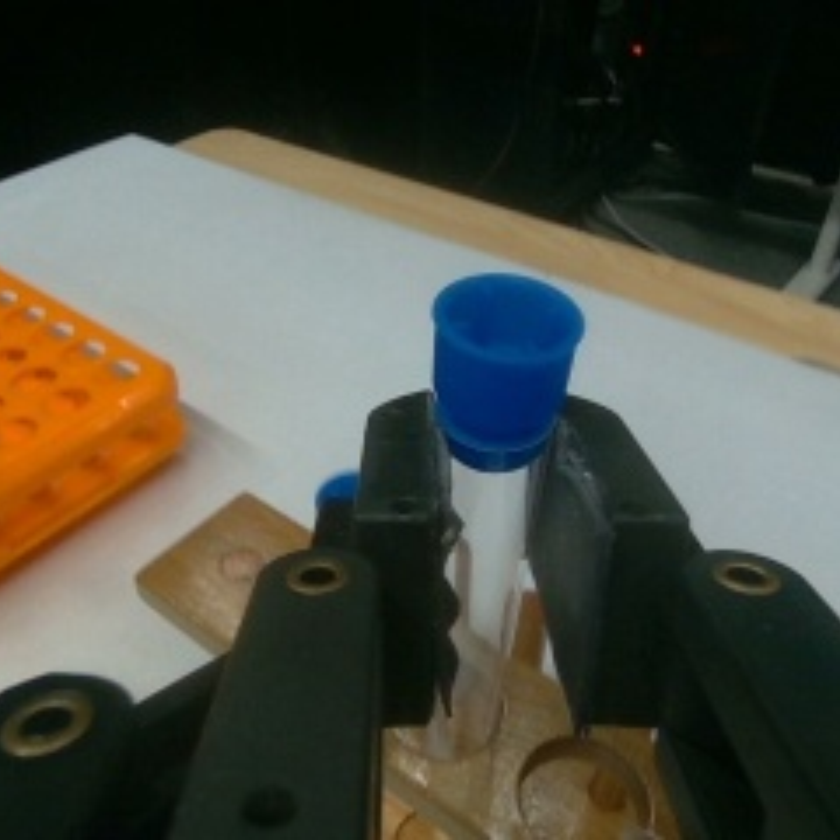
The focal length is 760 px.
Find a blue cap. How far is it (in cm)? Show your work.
Pixel: (509, 323)
Edges: (509, 274), (509, 470)
Size in pixels = 470 - 274 = 196 px
Physical size ≈ 2.1 cm
Depth = focal length × physical size / size in pixels = 760 × 2.1 / 196 = 8.1 cm
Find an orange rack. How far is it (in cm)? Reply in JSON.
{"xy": [12, 411], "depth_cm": 27.8}
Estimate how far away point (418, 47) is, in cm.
144.8
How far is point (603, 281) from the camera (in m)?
0.471
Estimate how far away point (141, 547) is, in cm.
28.9
